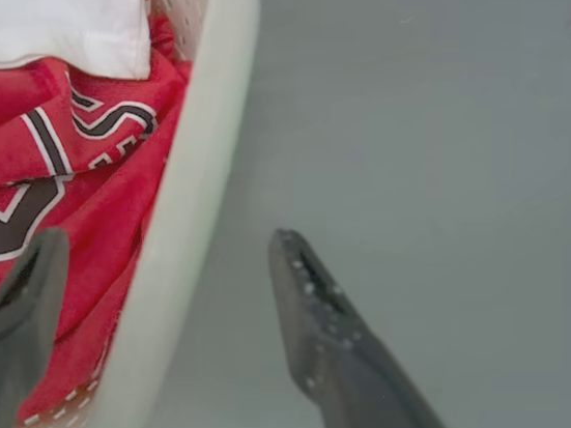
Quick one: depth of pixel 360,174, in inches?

approx. 11 inches

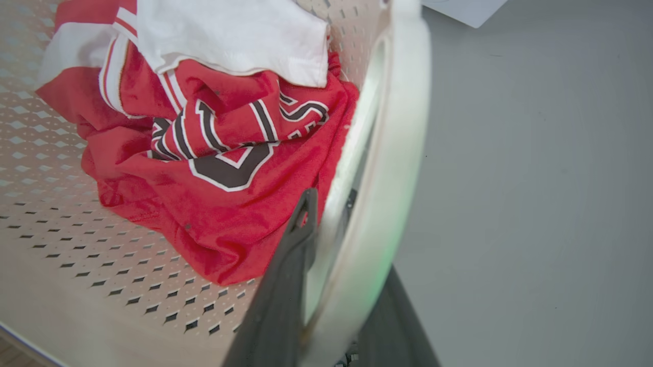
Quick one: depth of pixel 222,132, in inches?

approx. 7 inches

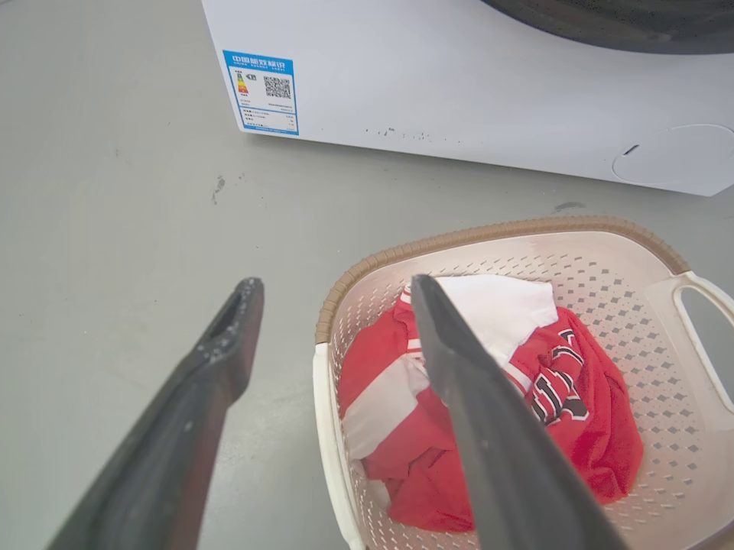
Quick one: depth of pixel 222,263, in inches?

approx. 17 inches

